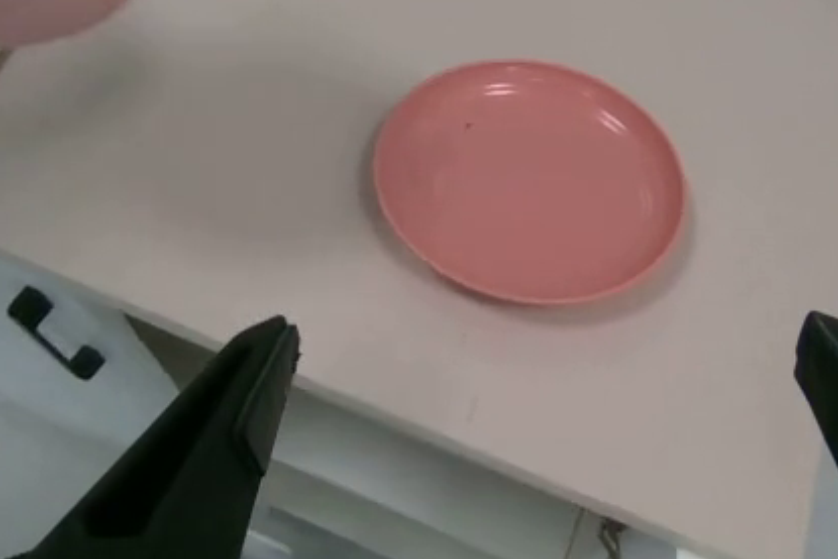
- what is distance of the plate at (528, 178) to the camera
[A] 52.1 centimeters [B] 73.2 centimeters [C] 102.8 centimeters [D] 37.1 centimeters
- D
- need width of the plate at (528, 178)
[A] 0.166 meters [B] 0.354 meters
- A
